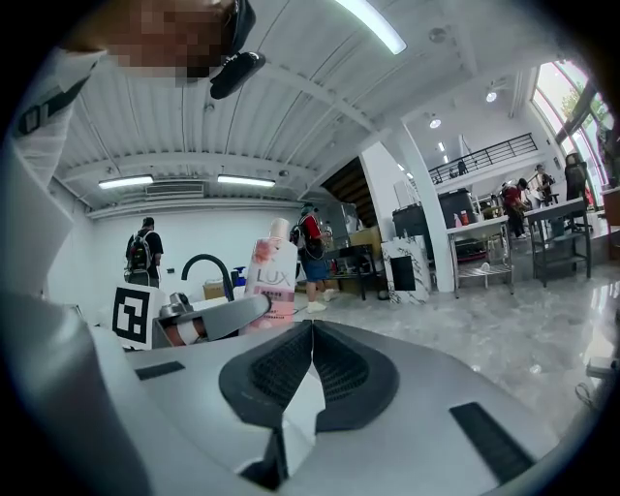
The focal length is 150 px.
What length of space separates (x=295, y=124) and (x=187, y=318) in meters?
2.750

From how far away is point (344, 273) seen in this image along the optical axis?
2.868 metres

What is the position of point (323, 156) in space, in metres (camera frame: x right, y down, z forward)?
(0.243, -2.020, 2.844)

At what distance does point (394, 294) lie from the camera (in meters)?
1.689

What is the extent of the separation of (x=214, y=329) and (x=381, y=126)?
119.72 inches

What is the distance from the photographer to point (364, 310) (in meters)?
1.745

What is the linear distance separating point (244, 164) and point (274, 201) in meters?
1.540

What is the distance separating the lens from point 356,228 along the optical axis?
329.2cm

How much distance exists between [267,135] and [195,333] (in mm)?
2828

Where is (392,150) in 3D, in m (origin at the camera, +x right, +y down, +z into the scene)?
(2.765, -3.387, 4.053)

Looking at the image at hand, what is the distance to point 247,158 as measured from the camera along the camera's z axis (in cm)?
240.2

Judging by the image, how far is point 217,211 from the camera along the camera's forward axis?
3407mm

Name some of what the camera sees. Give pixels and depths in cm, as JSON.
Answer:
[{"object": "bottle", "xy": [271, 282], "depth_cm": 17.5}]

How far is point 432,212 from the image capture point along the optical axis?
5.174 feet

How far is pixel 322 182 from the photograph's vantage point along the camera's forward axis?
138.00 inches

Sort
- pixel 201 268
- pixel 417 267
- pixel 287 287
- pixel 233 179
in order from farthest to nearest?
pixel 201 268 → pixel 233 179 → pixel 417 267 → pixel 287 287

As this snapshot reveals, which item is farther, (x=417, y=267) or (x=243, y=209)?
(x=243, y=209)

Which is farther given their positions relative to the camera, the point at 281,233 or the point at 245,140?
the point at 245,140
